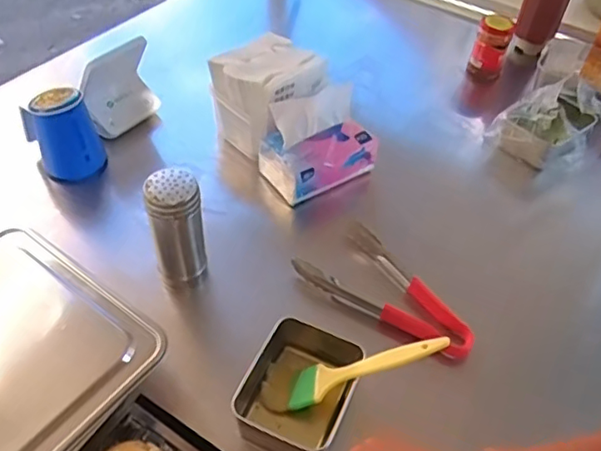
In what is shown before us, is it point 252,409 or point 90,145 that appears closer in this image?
point 252,409

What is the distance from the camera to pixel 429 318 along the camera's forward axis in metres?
0.722

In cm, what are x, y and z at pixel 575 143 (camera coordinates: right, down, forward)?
(41.0, -12.2, 84.8)

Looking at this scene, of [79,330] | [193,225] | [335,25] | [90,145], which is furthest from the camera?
[335,25]

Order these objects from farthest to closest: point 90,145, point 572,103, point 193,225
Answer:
1. point 572,103
2. point 90,145
3. point 193,225

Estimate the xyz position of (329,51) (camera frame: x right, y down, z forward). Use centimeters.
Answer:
(8.6, -52.5, 171.3)

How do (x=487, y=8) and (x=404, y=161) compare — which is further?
(x=487, y=8)

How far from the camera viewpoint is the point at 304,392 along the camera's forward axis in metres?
0.605

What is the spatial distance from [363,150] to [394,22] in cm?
76.9

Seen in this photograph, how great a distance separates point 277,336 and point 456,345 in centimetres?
21.4

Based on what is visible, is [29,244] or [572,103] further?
[572,103]

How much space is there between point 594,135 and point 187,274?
681 mm

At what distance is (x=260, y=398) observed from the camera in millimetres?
614

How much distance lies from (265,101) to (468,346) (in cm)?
42.8

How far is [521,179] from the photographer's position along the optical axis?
0.962 meters

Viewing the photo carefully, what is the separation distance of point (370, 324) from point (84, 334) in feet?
1.120

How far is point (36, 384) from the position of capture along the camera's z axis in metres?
0.580

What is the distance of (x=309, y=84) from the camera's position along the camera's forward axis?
85.5 cm

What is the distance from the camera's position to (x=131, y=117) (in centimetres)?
91.1

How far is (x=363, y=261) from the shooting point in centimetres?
78.0

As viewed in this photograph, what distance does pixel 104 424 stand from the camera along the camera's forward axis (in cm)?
58.0

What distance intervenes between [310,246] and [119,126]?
0.364 metres

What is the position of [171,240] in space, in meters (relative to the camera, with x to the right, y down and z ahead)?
(-0.154, 0.018, 0.677)
